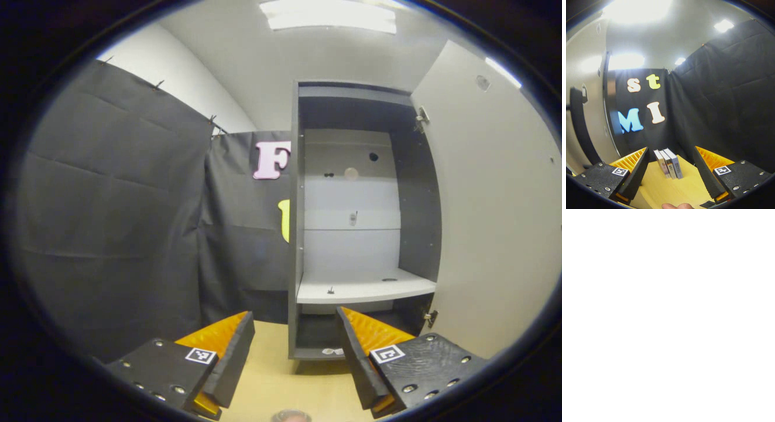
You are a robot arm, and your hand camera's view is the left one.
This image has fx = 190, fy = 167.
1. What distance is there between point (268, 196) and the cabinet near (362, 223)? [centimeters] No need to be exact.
57
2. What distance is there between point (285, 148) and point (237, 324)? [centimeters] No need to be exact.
115
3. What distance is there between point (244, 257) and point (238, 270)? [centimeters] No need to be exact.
9
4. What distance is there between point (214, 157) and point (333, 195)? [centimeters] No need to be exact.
81
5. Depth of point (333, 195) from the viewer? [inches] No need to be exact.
27
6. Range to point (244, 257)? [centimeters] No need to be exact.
98
